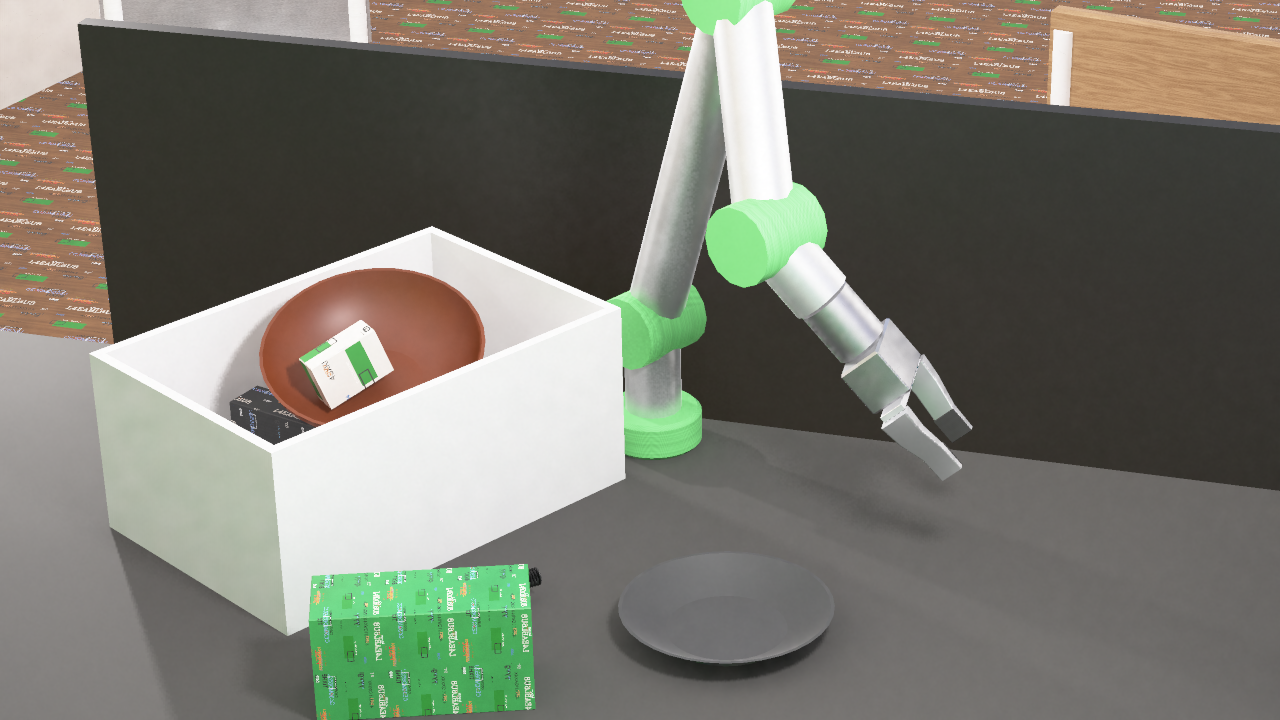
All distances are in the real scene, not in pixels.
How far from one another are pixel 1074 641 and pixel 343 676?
590 mm

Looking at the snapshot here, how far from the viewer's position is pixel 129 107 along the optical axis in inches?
118.86

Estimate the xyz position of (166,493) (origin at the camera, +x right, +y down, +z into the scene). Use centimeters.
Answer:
(-40.1, 11.3, 237.9)

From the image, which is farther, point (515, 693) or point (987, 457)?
point (987, 457)

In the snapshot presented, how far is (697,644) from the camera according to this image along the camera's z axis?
227.2 cm

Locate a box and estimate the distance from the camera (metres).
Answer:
[422, 642], 2.163 metres

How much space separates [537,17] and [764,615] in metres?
4.306

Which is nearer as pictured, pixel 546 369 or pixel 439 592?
pixel 439 592

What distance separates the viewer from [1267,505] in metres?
2.467

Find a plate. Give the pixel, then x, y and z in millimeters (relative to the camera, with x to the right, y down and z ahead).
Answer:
[726, 607], at (72, 205, 2323)

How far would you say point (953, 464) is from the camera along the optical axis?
90.43 inches

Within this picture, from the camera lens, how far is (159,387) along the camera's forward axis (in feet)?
7.673

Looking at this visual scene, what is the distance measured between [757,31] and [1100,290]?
62.4 centimetres

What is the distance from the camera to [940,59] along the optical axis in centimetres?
617.7

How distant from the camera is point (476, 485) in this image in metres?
2.404

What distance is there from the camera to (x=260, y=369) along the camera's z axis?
8.291 feet

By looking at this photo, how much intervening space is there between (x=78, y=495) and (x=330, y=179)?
57.9 centimetres

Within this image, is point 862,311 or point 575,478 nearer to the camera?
point 862,311

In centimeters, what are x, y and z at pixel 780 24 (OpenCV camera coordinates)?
(32.1, -76.6, 640.6)
